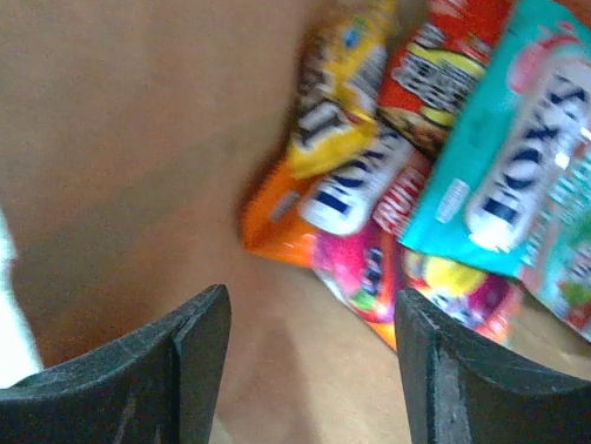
point column 418, row 157 depth value	25.6 cm.
lens-to-point column 562, row 102 distance	21.3 cm.
point column 273, row 161 observed depth	24.0 cm.
